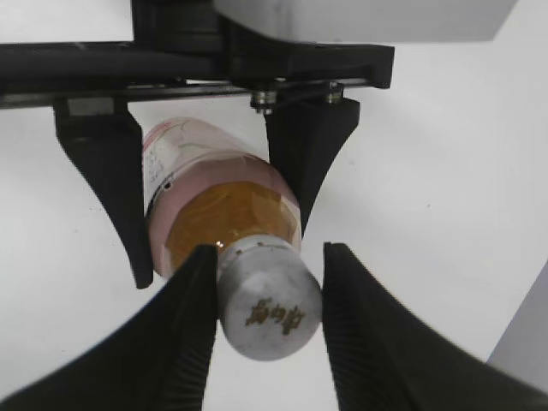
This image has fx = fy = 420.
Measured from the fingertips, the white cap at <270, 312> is 1.2 centimeters away.
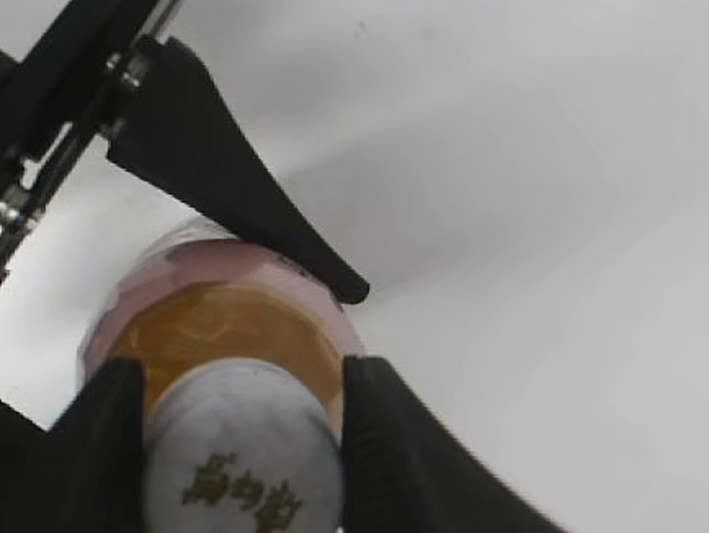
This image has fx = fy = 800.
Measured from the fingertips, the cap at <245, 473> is 1.3 centimeters away.
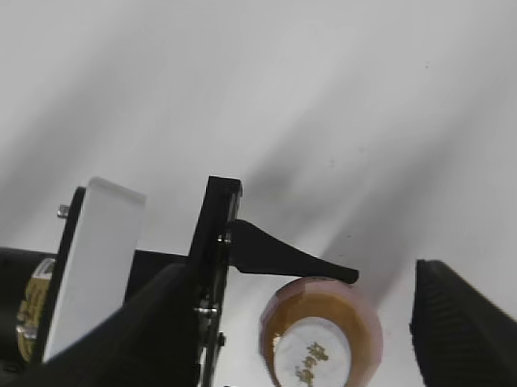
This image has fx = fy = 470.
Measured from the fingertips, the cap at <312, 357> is 6.9 centimeters away.
